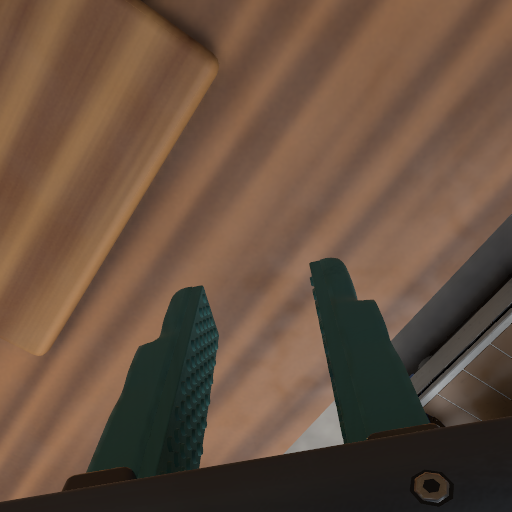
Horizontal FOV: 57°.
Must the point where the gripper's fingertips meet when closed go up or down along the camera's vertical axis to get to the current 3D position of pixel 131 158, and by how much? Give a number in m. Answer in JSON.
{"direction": "up", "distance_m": 0.075}

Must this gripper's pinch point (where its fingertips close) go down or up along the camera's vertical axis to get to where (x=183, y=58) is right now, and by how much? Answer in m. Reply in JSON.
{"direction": "up", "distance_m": 0.128}

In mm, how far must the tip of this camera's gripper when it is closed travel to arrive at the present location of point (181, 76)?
179

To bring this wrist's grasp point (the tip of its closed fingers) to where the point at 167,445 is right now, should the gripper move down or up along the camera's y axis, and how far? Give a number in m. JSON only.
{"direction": "down", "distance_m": 0.022}

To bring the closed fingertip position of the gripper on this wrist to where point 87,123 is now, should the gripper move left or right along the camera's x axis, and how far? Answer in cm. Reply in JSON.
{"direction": "left", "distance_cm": 10.5}

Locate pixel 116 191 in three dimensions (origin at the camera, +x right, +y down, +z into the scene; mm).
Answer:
(-90, -42, 306)

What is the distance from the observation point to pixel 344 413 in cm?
8.5

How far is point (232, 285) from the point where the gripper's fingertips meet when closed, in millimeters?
202

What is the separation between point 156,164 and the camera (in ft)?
0.988

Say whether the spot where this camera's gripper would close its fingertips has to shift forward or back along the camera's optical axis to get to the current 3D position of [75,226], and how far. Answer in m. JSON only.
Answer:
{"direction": "forward", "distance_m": 0.164}

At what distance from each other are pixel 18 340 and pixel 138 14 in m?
0.245

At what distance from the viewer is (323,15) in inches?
10.99

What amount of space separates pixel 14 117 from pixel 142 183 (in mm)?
85

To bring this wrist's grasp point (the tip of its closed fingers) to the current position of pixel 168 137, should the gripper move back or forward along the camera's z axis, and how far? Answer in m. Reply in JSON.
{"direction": "forward", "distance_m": 0.140}

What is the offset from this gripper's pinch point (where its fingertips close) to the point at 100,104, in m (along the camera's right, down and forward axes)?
(-0.095, -0.105, 0.132)

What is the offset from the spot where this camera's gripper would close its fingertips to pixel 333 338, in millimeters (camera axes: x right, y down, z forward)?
(15, 5, -45)

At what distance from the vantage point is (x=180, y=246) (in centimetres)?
34.1

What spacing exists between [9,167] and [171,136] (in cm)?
10.6

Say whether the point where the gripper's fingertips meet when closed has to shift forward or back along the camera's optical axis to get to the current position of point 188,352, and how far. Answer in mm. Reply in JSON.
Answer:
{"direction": "back", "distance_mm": 34}

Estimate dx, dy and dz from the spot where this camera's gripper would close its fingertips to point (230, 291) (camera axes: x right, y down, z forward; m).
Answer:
(-0.021, 0.013, 0.203)
